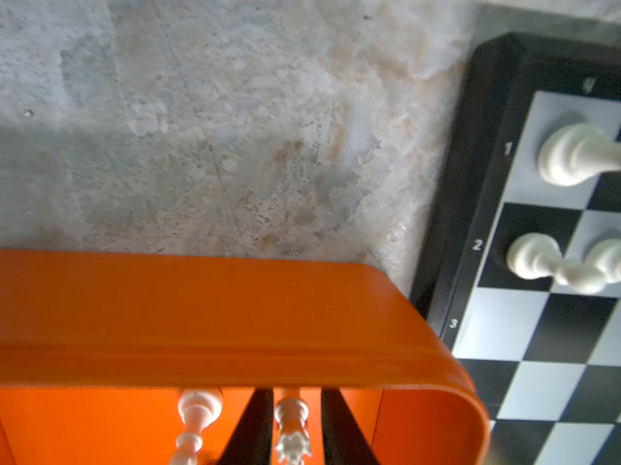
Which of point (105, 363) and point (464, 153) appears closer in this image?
point (105, 363)

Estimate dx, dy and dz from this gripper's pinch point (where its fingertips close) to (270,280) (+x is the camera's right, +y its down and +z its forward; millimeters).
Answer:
(-9, -37, 1)

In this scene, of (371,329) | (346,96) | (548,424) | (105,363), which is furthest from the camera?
(548,424)

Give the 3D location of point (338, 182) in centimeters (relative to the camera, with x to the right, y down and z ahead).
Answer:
(1.1, -1.8, 10.5)

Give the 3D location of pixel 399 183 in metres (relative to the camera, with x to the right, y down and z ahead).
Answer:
(0.035, -0.018, 0.108)

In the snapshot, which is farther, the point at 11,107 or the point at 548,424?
the point at 548,424

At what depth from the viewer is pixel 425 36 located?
3.71 inches

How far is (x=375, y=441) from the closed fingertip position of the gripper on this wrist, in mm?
79

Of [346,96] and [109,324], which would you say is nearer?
[109,324]

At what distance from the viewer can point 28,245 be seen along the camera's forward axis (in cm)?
9.8

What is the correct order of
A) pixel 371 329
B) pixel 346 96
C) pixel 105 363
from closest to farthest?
pixel 105 363 → pixel 371 329 → pixel 346 96

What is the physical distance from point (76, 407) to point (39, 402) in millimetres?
16

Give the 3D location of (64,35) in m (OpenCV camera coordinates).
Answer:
(-0.079, -0.059, 0.081)

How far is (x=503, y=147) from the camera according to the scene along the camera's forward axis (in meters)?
0.091

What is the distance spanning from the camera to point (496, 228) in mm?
99

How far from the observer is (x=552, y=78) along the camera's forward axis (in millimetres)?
86

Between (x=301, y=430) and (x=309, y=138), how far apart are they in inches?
3.77

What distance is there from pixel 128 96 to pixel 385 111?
0.091 metres

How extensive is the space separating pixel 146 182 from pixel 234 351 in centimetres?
7.2

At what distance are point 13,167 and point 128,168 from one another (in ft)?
0.133

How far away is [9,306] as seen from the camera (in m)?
0.066

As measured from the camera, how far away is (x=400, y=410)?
4.43 inches

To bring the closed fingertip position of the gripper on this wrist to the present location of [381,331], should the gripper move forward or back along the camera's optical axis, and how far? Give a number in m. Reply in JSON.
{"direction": "back", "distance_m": 0.018}

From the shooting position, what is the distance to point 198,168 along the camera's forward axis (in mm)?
97

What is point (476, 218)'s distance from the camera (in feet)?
0.318

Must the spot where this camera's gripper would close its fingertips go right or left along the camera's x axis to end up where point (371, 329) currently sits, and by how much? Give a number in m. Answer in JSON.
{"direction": "right", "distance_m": 0.023}

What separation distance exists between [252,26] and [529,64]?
87 millimetres
